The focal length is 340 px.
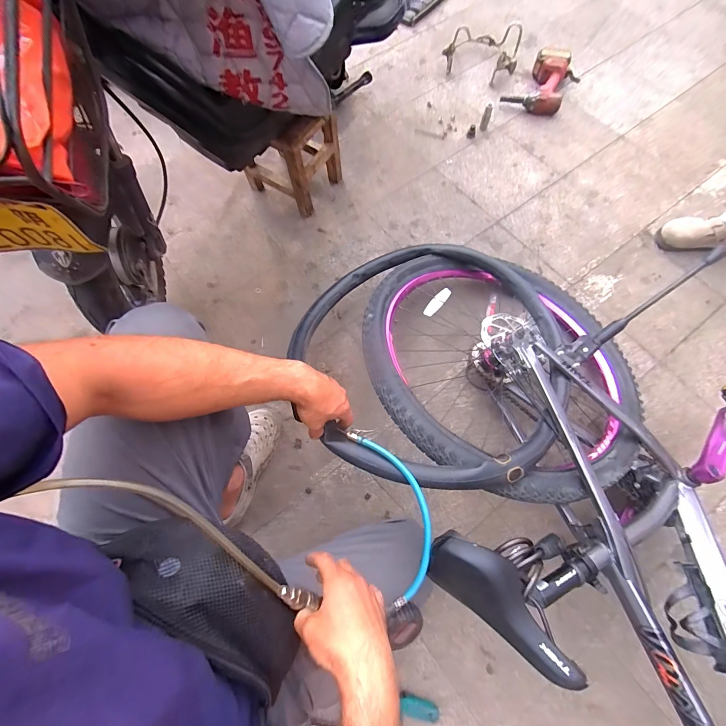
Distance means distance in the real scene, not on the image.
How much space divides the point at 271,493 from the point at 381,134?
122.2 centimetres

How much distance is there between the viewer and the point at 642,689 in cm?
68.6

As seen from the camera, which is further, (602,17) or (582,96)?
(602,17)

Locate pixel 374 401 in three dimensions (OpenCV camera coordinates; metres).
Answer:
(0.029, 0.103, 0.907)

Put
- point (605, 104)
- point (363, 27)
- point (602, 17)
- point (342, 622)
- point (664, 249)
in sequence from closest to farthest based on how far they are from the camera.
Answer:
point (342, 622)
point (363, 27)
point (664, 249)
point (605, 104)
point (602, 17)

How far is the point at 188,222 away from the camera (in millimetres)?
1132

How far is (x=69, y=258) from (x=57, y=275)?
0.037 m

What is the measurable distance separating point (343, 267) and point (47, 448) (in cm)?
89.3

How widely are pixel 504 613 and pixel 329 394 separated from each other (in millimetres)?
388

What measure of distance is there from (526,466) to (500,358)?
21.5cm

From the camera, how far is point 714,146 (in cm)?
115.0

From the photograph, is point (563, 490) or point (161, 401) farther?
point (563, 490)

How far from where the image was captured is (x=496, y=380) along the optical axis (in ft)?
2.606

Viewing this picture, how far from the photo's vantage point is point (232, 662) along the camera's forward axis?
35.0 centimetres

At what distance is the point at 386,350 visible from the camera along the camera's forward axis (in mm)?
697

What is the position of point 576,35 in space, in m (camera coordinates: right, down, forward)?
(0.865, -1.323, 1.386)

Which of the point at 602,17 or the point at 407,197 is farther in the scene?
the point at 602,17

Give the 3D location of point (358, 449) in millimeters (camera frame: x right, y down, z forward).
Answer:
(-8, 147, 583)

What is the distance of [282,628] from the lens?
0.404 metres

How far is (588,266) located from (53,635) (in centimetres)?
126.2

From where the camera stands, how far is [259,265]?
42.42 inches

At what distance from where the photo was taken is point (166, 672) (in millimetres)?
259

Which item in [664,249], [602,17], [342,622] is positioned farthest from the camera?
[602,17]
